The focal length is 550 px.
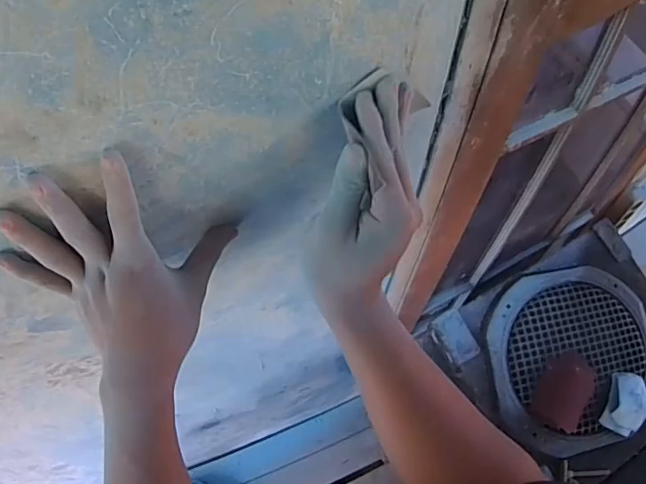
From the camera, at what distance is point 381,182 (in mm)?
350

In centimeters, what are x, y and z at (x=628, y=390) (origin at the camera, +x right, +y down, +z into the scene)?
(51.6, 26.0, 79.2)

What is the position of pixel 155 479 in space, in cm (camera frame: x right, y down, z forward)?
(-11.6, 17.2, 35.1)

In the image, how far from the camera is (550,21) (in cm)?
38.9

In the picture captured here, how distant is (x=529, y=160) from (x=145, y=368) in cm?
50.8

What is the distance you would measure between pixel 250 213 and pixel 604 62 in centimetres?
39.6

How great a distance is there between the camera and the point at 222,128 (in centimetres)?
31.8

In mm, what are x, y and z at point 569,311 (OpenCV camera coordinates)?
(436, 130, 891)

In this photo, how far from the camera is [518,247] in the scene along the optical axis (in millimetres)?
1408

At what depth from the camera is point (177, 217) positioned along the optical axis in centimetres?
37.6

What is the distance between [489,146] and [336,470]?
1.177 metres

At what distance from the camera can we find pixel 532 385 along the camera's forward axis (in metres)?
0.842

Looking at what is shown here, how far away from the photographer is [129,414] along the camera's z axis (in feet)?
1.148

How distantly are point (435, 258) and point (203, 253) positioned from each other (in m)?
0.413

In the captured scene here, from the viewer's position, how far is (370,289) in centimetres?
38.1

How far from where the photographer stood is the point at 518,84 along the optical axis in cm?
45.3

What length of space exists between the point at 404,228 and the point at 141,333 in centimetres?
18.9
